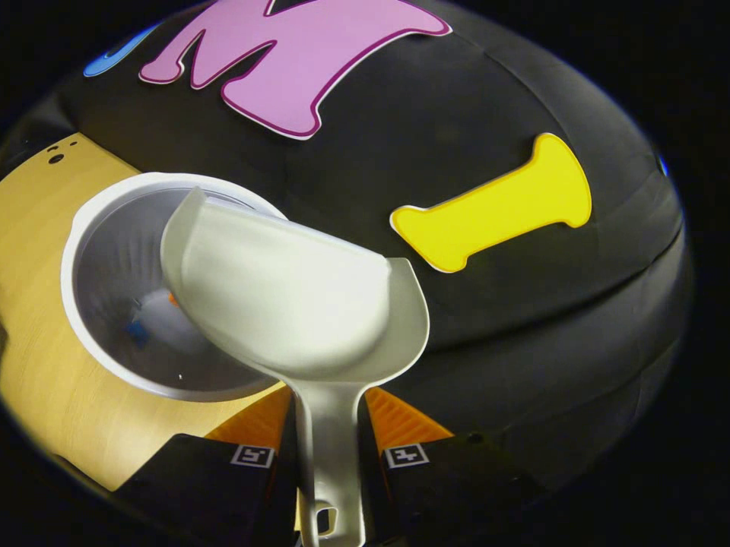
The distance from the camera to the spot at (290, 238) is 165 millimetres.
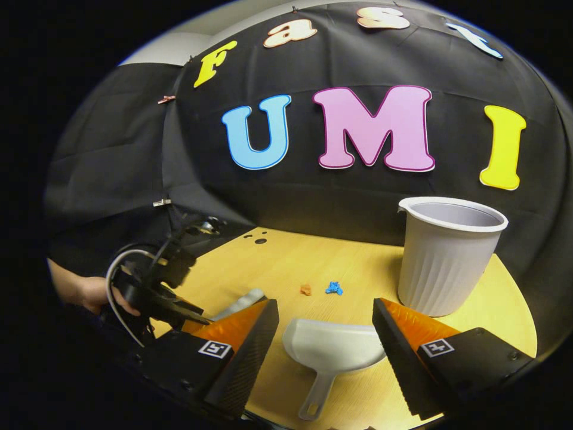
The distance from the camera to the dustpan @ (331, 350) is 251 millimetres.
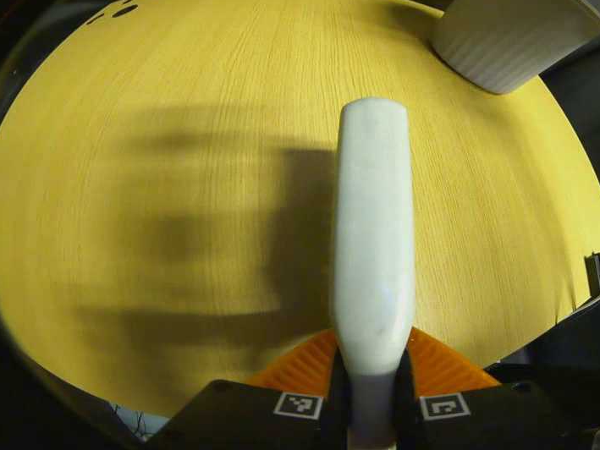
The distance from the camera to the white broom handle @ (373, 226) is 98 millimetres.
